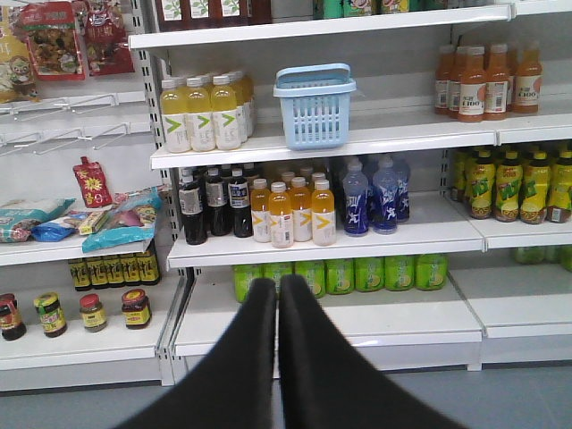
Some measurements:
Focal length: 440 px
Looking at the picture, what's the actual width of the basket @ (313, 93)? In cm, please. 16.2 centimeters.
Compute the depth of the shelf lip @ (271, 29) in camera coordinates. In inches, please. 40.2 inches.
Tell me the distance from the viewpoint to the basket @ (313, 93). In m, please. 1.026 meters.
